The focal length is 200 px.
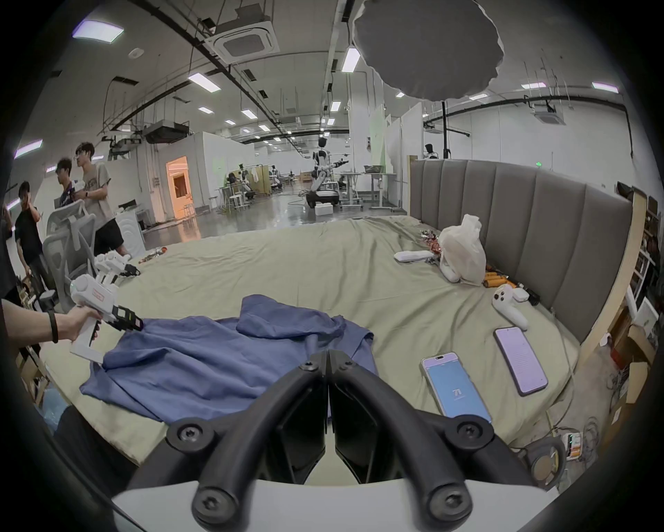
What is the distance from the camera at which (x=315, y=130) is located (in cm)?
626.0

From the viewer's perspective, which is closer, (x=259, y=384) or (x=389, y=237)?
(x=259, y=384)

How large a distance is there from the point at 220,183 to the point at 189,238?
391.1 centimetres

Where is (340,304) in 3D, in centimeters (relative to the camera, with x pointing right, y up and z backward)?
(1.8, -8.7, -44.5)

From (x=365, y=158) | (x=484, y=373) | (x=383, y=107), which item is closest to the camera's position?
(x=484, y=373)

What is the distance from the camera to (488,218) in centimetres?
52.3

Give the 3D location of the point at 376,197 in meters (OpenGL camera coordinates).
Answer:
(1.128, 1.782, -4.796)

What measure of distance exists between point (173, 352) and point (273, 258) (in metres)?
0.47

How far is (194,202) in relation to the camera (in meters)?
5.71

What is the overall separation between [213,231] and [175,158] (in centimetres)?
483.7

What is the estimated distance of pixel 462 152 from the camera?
6580 millimetres

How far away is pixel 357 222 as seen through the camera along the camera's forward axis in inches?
41.48

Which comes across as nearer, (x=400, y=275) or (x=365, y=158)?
(x=400, y=275)

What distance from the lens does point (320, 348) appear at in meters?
0.33

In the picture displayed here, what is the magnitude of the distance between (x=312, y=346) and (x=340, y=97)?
25.002 feet

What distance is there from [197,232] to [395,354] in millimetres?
4530

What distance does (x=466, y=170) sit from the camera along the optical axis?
584mm

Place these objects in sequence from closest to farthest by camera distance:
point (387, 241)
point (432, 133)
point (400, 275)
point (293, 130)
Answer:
point (400, 275), point (387, 241), point (293, 130), point (432, 133)

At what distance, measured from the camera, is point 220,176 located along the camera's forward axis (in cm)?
605.5

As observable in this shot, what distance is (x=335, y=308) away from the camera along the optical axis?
1.422ft

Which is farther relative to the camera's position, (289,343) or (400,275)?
(400,275)

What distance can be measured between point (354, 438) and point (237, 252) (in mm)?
843

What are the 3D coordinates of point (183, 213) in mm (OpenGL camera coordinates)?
(-5433, 1942, -5679)
